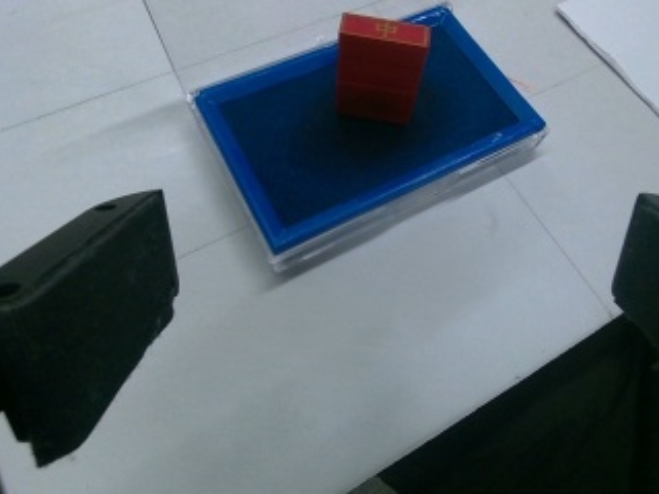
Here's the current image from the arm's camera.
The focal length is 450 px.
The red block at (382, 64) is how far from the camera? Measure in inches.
Estimated at 6.5 inches.
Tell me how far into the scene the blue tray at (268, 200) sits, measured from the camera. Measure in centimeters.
That's 17.7 centimeters.
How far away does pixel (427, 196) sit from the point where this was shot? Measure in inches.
Its depth is about 7.4 inches.
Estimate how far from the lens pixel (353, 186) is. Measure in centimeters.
It's roughly 17.9 centimeters from the lens.
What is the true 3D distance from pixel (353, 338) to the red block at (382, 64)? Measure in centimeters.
About 10.3 centimeters, straight-line.
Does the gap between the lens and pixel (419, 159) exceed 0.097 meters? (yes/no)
Yes
